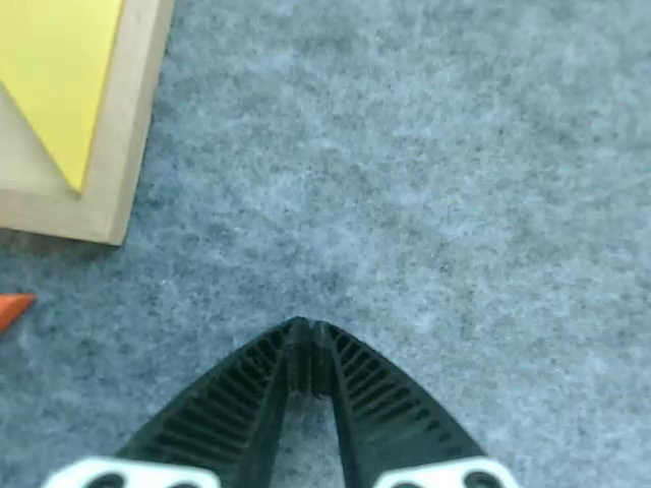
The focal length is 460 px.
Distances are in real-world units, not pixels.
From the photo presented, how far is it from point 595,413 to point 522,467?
2.4 centimetres

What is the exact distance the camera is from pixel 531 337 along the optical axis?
4.74 inches

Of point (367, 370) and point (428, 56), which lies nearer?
point (367, 370)

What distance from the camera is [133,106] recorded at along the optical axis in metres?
0.117

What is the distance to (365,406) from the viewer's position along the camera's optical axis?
0.294 feet

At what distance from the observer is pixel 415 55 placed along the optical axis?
12.7 cm

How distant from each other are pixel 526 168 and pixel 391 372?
67mm

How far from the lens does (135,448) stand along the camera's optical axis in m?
0.078

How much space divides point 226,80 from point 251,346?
72mm

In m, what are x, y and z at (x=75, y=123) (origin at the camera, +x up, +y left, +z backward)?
(0.030, 0.066, -0.116)

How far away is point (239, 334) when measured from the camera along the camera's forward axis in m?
0.120

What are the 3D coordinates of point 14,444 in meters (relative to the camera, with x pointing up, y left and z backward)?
(-0.051, 0.083, -0.117)

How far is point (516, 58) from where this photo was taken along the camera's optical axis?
0.127 meters

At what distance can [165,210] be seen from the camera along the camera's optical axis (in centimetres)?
12.3

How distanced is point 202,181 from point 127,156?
0.063 feet

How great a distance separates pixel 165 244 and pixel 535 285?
0.099m

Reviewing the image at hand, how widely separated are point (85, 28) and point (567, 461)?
0.544ft

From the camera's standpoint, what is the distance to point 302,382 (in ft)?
0.364

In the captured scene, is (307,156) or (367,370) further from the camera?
(307,156)

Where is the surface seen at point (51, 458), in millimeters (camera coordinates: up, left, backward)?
(-54, 73, -116)
